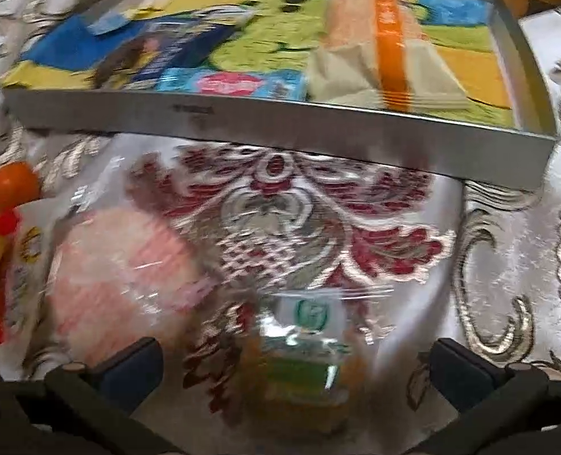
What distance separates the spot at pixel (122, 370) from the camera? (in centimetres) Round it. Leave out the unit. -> 10
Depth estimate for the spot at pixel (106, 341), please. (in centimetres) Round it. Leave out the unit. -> 17
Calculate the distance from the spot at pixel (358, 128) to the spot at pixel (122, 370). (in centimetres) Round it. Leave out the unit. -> 15
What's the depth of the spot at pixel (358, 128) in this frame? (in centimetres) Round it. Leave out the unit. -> 19
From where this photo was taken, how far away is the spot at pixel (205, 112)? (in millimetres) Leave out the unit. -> 213
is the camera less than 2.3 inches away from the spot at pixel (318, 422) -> No.
